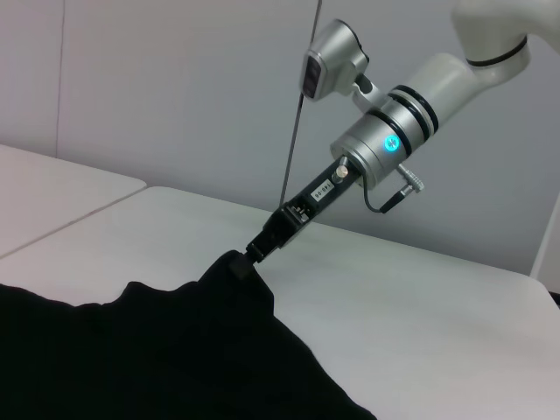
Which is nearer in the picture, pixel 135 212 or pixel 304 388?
pixel 304 388

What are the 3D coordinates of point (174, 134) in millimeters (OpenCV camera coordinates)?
(-151, -119, 810)

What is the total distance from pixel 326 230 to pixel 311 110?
6.79 inches

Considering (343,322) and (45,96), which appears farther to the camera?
(45,96)

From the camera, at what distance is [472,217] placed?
2.470 ft

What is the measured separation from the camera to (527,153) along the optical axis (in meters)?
0.716

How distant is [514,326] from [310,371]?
0.911 ft

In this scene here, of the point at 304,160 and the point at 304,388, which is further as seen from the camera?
the point at 304,160

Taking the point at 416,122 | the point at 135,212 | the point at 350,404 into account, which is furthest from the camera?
the point at 135,212

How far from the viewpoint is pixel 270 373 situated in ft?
1.260

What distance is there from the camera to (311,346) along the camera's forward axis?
0.455 metres

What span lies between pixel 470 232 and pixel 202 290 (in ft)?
1.461

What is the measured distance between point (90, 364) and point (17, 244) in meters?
0.230

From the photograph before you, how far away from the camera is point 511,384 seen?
0.453 metres

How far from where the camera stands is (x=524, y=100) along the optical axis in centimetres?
69.9

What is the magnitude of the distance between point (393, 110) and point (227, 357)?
256 mm

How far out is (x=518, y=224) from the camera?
74.3 cm

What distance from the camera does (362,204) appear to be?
2.575 ft

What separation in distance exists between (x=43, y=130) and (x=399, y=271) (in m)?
0.590

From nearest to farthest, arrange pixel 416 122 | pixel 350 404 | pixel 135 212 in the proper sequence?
1. pixel 350 404
2. pixel 416 122
3. pixel 135 212

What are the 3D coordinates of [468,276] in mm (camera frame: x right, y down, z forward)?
(243, 80, 670)

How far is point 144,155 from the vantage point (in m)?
0.829

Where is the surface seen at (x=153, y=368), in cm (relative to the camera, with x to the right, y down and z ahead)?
(-8.4, 10.9, 37.3)
